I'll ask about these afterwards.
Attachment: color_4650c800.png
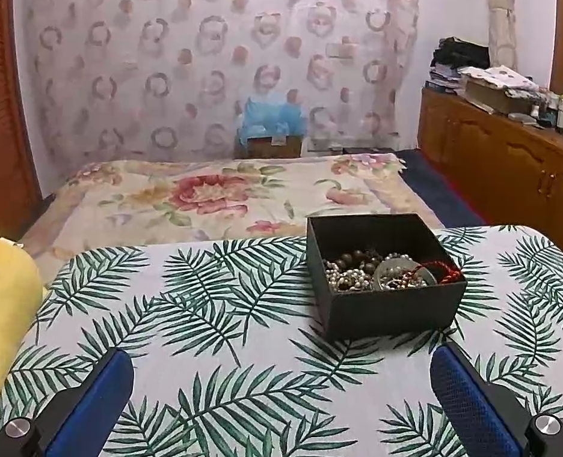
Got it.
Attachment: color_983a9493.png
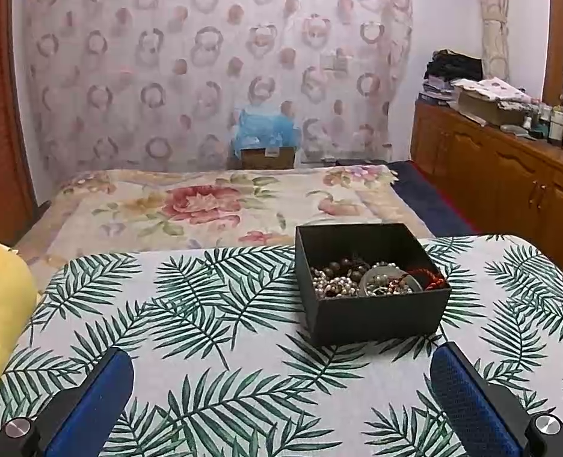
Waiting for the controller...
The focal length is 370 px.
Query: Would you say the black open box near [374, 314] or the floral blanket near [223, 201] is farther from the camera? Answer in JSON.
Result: {"answer": "floral blanket"}
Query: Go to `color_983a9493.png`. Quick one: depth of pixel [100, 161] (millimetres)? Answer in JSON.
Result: {"answer_mm": 2041}
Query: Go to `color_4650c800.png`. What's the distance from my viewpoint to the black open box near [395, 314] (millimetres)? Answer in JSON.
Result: {"answer_mm": 305}
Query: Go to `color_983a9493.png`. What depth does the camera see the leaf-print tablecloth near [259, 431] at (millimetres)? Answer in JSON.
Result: {"answer_mm": 245}
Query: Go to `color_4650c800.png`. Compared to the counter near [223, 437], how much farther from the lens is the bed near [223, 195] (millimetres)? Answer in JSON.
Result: {"answer_mm": 997}
